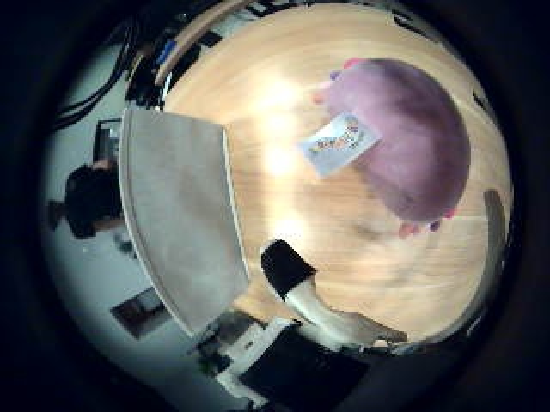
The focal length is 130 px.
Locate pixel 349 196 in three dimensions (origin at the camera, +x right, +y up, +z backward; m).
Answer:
(0.086, 0.007, -0.134)

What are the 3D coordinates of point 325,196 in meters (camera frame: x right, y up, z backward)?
(0.062, 0.007, -0.148)

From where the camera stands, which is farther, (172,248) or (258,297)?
(258,297)

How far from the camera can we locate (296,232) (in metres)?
0.18

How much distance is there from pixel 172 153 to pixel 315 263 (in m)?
0.24

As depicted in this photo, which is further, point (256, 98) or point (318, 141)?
point (256, 98)

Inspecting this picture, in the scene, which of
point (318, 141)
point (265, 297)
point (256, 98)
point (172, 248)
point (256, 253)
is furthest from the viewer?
point (265, 297)

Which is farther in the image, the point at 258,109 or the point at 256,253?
the point at 256,253

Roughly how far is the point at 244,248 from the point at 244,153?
0.17 meters

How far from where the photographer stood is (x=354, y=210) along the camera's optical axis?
134mm

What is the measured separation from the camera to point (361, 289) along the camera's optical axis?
0.14 m

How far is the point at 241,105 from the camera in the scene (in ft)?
0.57

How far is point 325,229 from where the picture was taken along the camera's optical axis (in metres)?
0.15

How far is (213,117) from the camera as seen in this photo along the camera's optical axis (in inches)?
8.19

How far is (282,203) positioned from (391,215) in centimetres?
13.6

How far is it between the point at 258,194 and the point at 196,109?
260 mm

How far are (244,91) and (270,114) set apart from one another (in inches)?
2.83

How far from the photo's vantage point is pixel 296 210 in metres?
0.17

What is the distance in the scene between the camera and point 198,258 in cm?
15.3

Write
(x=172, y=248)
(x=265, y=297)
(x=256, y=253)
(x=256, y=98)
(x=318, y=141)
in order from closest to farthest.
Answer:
(x=318, y=141), (x=172, y=248), (x=256, y=98), (x=256, y=253), (x=265, y=297)

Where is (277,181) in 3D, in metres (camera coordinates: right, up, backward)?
(0.006, 0.029, -0.174)

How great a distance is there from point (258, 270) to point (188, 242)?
142mm

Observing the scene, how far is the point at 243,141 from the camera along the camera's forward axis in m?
0.19
